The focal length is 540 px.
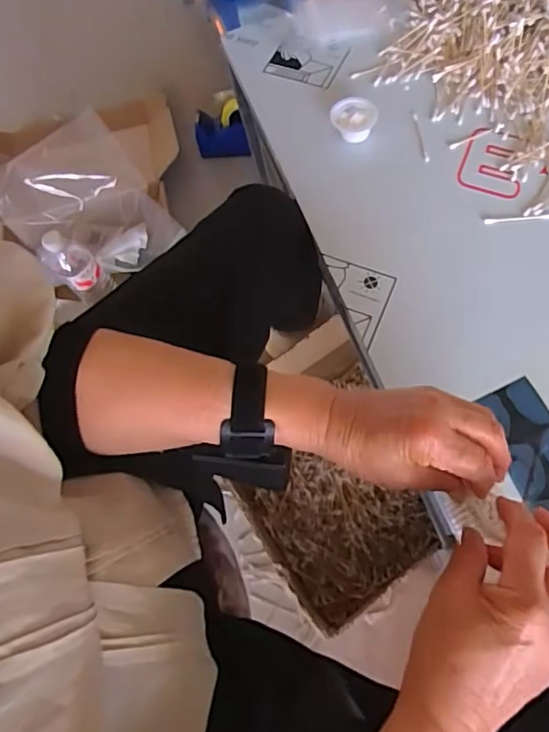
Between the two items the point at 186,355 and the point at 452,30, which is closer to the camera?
the point at 186,355

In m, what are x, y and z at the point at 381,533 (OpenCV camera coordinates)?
(0.165, 0.243, 0.853)

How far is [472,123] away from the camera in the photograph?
1.876 ft

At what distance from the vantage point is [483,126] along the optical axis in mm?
569

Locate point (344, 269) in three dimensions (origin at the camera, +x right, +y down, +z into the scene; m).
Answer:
(0.073, -0.102, 0.542)

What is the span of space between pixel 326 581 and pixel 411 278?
0.50m

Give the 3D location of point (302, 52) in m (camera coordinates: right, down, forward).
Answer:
(0.035, -0.410, 0.643)

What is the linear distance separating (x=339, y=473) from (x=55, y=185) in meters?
0.76

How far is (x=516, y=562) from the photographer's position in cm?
31.3

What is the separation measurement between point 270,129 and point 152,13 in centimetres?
91.5

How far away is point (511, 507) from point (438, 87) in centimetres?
50.2

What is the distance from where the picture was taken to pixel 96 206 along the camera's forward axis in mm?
1102

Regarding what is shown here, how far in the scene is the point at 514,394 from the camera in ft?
1.56

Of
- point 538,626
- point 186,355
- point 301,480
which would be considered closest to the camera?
point 538,626

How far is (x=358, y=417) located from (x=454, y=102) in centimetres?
44.2

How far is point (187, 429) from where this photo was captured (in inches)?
14.61

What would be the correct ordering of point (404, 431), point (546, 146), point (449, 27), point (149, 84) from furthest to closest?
point (149, 84), point (449, 27), point (546, 146), point (404, 431)

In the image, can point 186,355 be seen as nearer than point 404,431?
No

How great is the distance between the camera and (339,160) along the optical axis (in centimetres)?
59.8

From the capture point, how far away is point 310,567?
85.5 centimetres

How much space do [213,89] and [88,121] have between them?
1.025ft

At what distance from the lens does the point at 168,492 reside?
0.43m

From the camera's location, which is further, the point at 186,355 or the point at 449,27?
the point at 449,27
